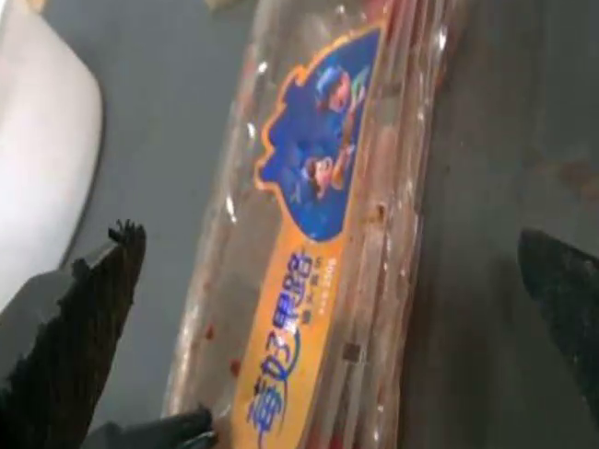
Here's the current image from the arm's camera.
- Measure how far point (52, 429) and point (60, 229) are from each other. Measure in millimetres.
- approx. 255 millimetres
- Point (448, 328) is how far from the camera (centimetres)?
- approx. 15.5 centimetres
